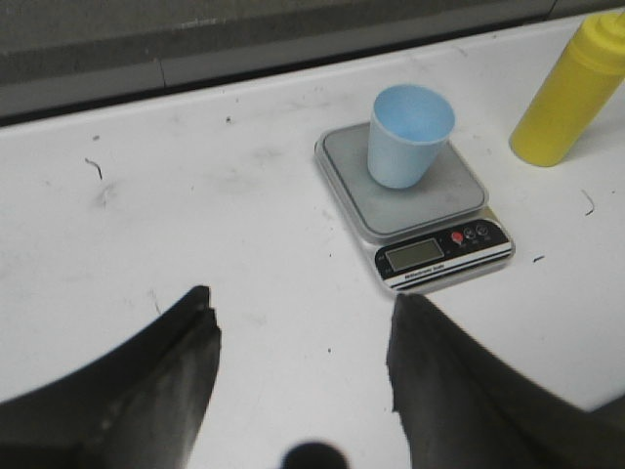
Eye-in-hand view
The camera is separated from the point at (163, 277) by 0.444 m.
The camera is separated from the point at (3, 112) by 0.528 m.
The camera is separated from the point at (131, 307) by 0.425 m.
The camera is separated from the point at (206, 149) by 0.536 m.
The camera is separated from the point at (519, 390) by 0.077 m.
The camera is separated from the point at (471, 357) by 0.086 m.
